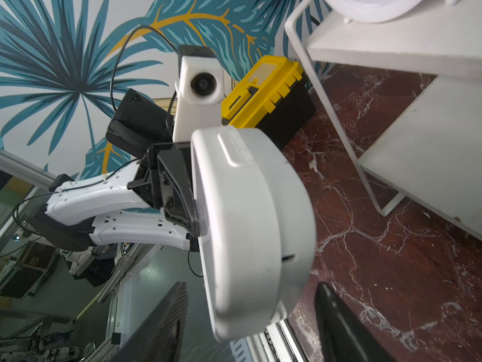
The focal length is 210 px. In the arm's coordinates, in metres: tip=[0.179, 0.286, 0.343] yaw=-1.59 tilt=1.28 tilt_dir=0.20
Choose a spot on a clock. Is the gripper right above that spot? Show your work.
Clock: pixel (253, 227)
Going straight down, the gripper lands at: (385, 353)
Gap right in the image ~ 0.023 m (measured parallel to the ground, though from here the point appears left of the landing spot)
Gap up in the image ~ 0.008 m
Image right, in the arm's axes = (cos(yaw), sin(yaw)) = (cos(-1.59), sin(-1.59)) = (-0.019, -1.000)
Image up, in the arm's axes = (-sin(yaw), cos(yaw)) = (1.000, -0.019)
Move = gap right * image right + gap up * image up = 0.023 * (-0.019, -1.000) + 0.008 * (1.000, -0.019) = (0.008, -0.023) m
Goal = tip + move = (0.179, 0.286) + (0.008, -0.023) = (0.187, 0.263) m
Length of the move = sqrt(0.008**2 + (-0.023)**2) = 0.024 m
Lined up (within 0.02 m)? 0.024 >= 0.02, so no
